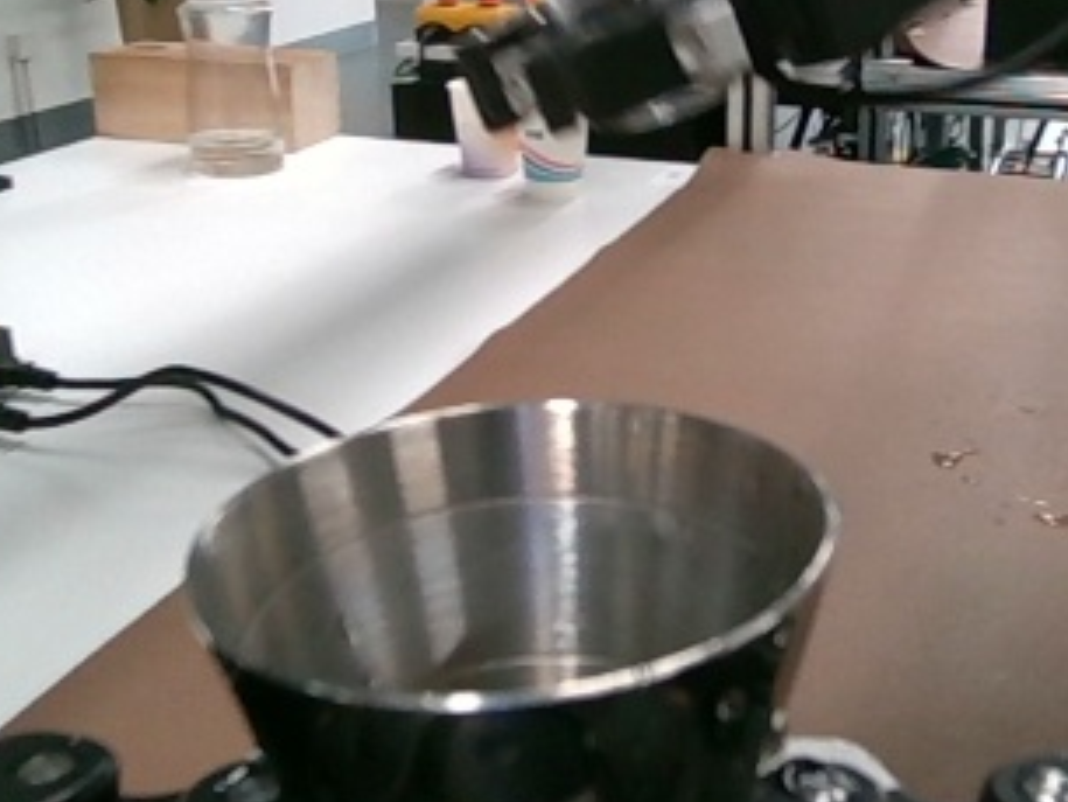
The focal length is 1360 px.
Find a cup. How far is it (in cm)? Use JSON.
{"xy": [509, 621], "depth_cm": 13.7}
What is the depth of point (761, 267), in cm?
100.9
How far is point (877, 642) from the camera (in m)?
0.548
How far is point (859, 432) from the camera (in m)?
0.740
